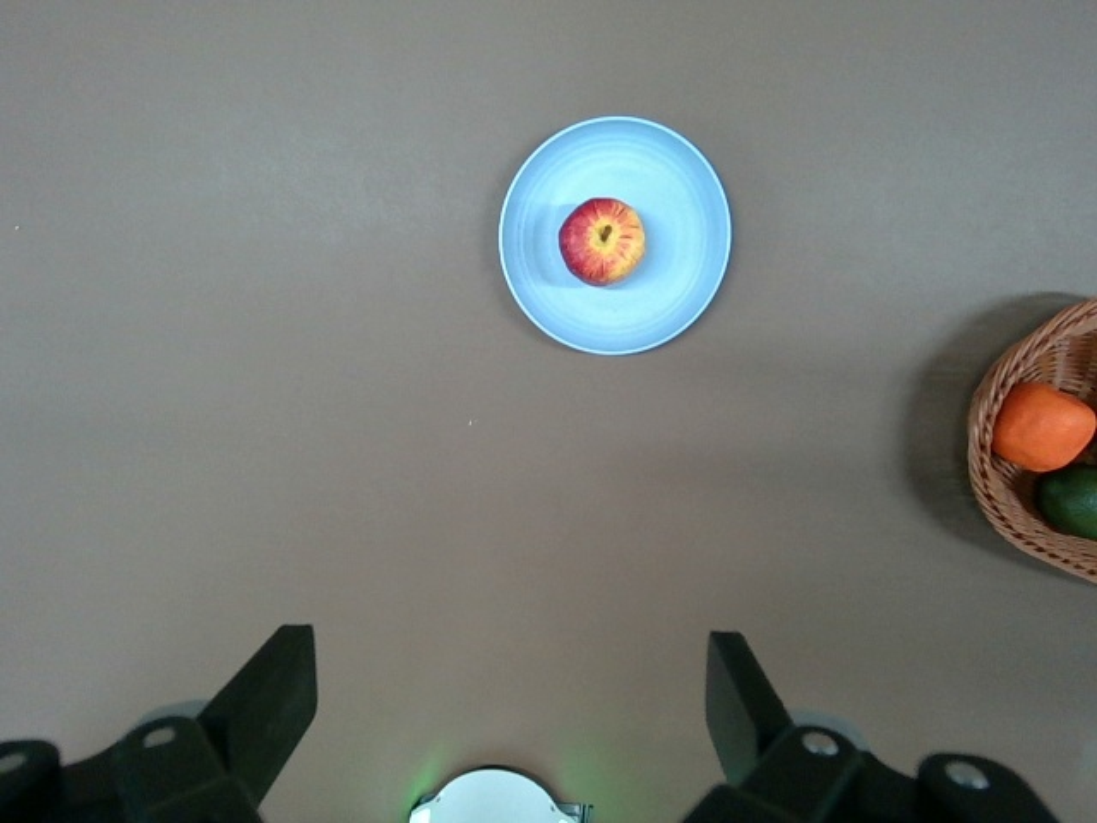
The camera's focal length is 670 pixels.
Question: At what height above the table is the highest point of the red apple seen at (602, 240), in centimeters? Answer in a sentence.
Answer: Measured up from the table, the highest point of the red apple seen at (602, 240) is at 6.7 centimetres.

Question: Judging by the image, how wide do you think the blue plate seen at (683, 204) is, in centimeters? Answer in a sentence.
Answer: The real-world width of the blue plate seen at (683, 204) is close to 19.9 centimetres.

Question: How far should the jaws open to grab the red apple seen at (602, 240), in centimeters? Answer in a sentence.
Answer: To fit around the red apple seen at (602, 240), the fingers should spread 6.7 centimetres.

